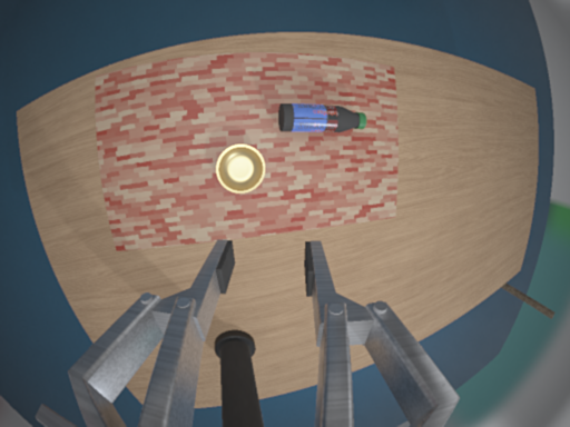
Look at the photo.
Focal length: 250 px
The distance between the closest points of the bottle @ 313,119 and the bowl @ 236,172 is 5 centimeters.
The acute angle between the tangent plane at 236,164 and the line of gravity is 89 degrees.
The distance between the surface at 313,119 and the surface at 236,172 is 15 centimeters.
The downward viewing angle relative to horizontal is 70 degrees.
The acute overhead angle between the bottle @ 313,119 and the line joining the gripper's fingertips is 1 degree.
